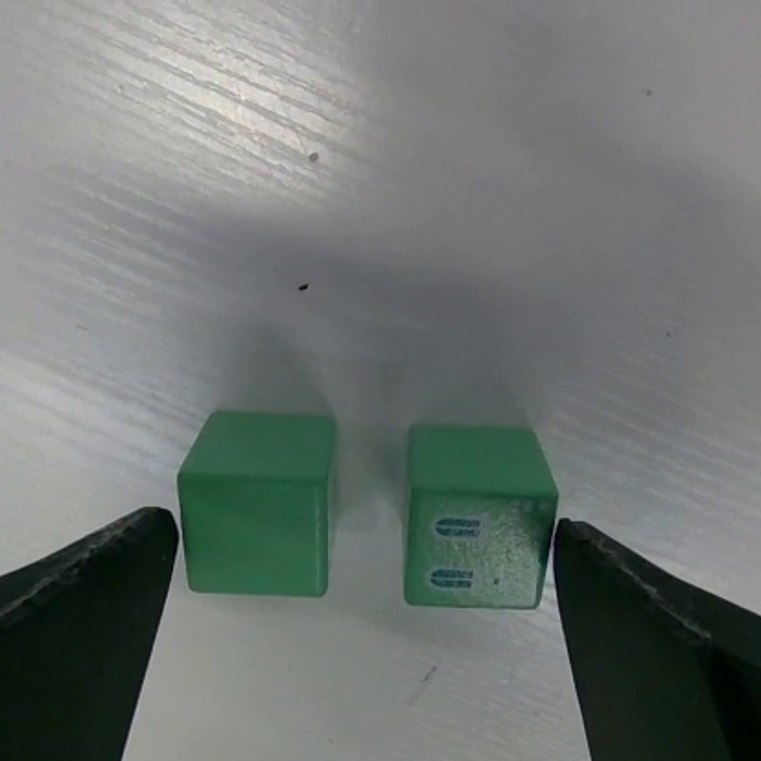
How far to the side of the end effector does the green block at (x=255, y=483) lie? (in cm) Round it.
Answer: left 2cm
